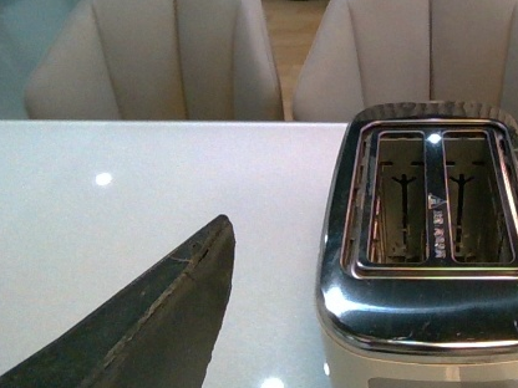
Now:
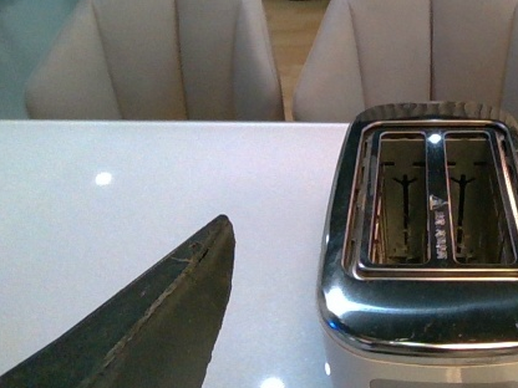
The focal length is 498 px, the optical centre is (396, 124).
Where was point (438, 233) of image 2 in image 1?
[437, 232]
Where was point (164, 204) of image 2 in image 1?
[164, 204]
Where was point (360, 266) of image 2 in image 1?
[359, 265]
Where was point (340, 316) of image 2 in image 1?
[339, 315]
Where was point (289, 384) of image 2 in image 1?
[288, 384]
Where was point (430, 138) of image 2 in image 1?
[429, 138]
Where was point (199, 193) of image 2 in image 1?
[199, 193]
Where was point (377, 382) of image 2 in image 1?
[376, 381]
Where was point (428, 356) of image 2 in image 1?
[427, 354]
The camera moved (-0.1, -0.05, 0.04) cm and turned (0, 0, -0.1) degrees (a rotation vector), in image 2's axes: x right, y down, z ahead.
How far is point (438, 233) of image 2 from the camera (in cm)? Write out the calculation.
In image 1: (437, 232)
Lens distortion: small
With the camera's turn undone = (437, 232) rotated by (0, 0, 0.1) degrees = (437, 232)
Disparity in x = 437 - 438 = -1 px, too small to triangulate
Depth by eye ≈ 32.2 cm
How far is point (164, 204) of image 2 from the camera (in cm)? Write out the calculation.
In image 1: (164, 204)
Lens distortion: small
With the camera's turn undone = (164, 204) rotated by (0, 0, 0.1) degrees = (164, 204)
Disparity in x = 164 - 164 = 0 px, too small to triangulate
Depth by eye ≈ 63.9 cm
